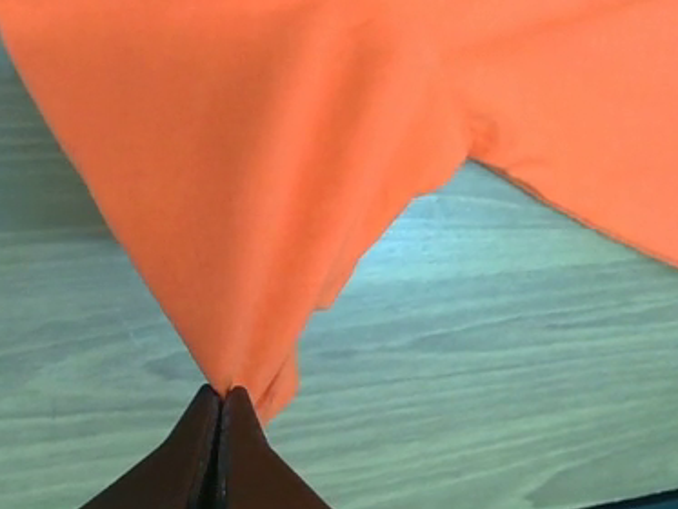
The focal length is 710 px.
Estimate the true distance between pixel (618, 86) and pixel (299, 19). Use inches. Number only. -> 5.9
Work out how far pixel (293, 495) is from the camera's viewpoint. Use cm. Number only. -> 8.5
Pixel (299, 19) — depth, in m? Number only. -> 0.244
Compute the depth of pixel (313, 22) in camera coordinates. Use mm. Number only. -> 246
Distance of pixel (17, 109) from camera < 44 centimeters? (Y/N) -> Y
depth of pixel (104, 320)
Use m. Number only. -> 0.249
